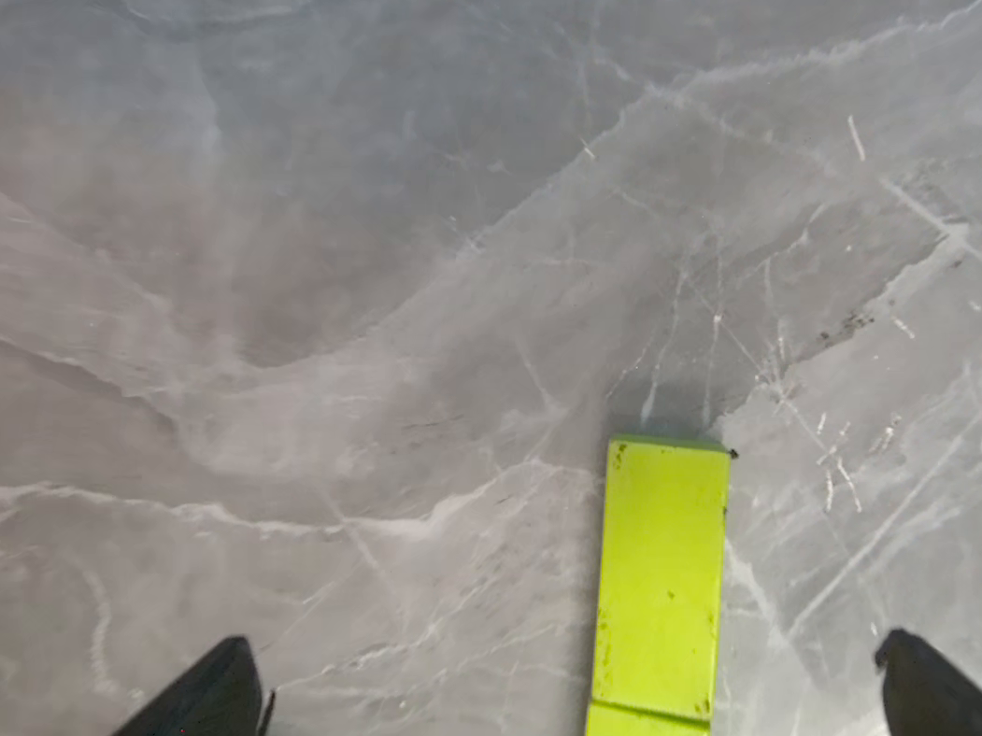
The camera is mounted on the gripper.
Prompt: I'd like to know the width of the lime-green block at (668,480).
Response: About 30 mm

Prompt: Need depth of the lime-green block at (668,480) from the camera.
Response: About 158 mm

